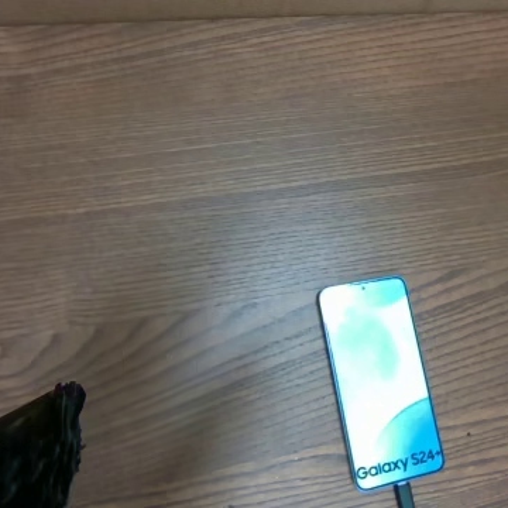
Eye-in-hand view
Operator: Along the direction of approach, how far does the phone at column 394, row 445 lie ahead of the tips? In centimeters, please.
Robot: 18.3
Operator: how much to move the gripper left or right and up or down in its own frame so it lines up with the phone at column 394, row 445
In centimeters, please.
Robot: right by 7.1; down by 21.7
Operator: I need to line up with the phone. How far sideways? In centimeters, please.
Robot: right by 7.1
